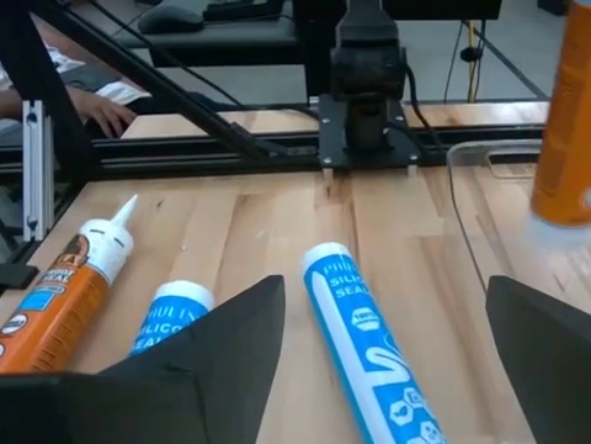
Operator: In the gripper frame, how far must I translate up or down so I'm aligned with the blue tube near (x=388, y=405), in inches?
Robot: Down by 5.2 inches.
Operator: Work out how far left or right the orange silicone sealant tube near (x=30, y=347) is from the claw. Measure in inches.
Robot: Left by 9.3 inches.
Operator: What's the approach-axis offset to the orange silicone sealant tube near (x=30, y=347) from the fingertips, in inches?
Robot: ~5.2 inches.
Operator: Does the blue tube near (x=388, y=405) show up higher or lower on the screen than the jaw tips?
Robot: Lower.
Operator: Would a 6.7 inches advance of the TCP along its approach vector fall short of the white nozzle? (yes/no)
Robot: Yes.
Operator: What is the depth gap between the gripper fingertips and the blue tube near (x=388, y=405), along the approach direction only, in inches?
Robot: ~3.7 inches.
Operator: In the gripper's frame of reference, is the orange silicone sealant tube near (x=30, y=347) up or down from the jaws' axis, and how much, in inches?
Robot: Down by 4.8 inches.
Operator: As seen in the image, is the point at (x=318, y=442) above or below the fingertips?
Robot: Below.
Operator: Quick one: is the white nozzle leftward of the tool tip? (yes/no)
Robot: Yes.
